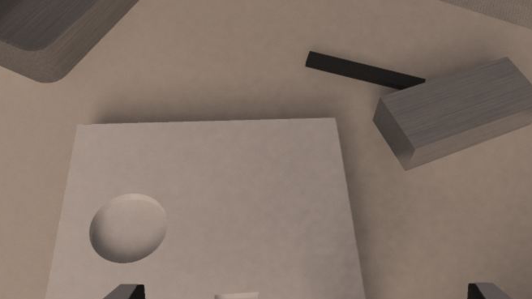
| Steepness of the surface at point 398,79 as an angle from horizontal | 1 deg |
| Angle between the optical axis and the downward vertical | 34 deg |
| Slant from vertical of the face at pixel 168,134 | 90 deg |
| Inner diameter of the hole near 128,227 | 0.030 meters |
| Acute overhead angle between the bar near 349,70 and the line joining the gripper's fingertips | 14 deg |
